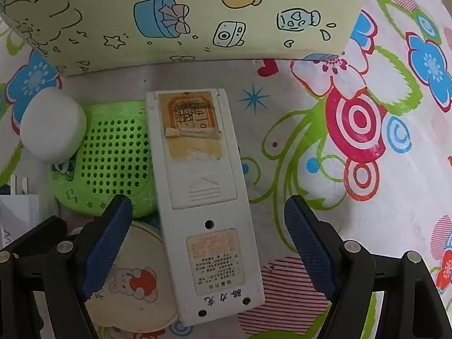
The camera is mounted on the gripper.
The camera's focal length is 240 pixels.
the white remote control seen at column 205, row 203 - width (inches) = 1.7
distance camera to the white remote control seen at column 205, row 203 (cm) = 10.6
